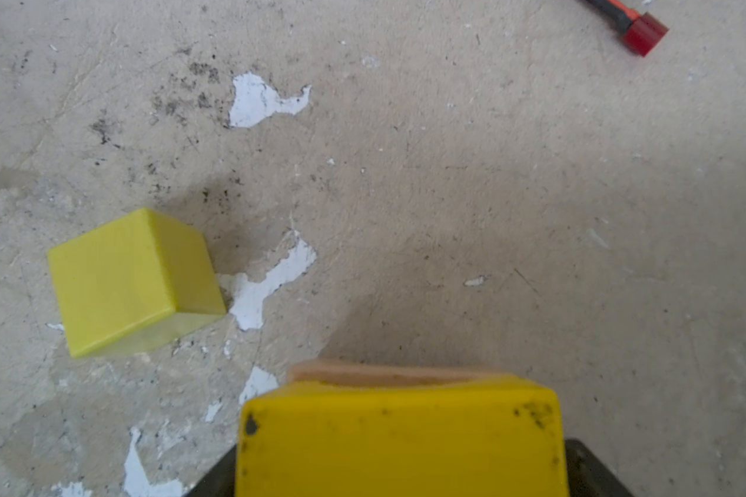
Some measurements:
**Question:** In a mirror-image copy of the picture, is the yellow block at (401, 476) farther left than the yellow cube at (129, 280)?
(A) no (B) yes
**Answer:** (B) yes

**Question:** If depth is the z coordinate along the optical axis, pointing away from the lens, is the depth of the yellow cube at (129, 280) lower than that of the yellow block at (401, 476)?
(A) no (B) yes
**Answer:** (A) no

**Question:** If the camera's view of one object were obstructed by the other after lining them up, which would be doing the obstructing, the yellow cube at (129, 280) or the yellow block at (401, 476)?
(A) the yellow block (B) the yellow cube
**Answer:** (A) the yellow block

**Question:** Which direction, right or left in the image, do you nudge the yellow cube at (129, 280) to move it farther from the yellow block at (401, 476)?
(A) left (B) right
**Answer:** (A) left

